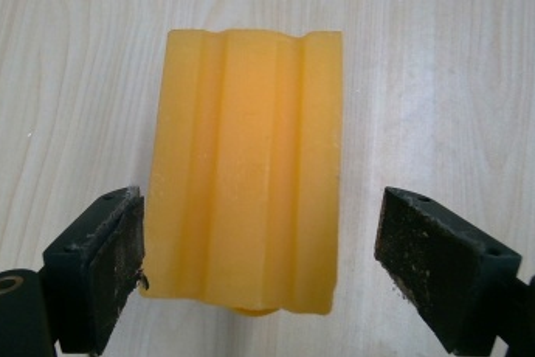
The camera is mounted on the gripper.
[INFO] gripper opening for the ribbed orange-yellow foam block: 68 millimetres
[INFO] real length of the ribbed orange-yellow foam block: 104 millimetres
[INFO] the ribbed orange-yellow foam block range from camera: 119 millimetres
